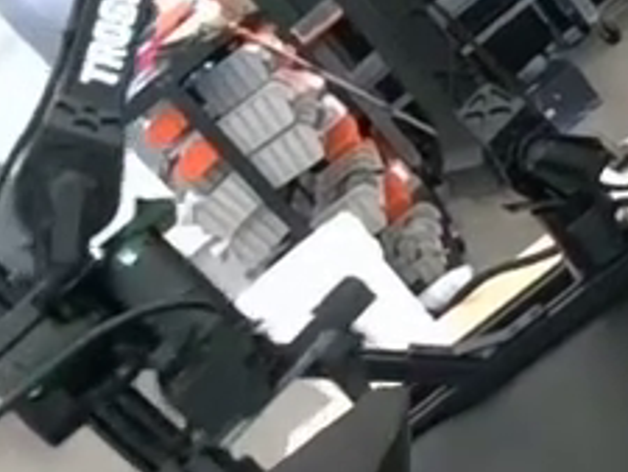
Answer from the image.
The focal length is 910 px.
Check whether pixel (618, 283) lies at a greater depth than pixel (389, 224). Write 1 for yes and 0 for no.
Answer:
0
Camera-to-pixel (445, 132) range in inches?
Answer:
24.9 in, roughly.
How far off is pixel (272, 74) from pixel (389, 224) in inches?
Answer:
They're about 24.8 in apart.
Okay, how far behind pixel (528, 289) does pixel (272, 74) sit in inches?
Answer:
That's about 79.0 in.
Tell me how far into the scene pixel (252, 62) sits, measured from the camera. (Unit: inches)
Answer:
Around 106.4 in.
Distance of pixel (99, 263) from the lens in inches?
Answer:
About 21.3 in.
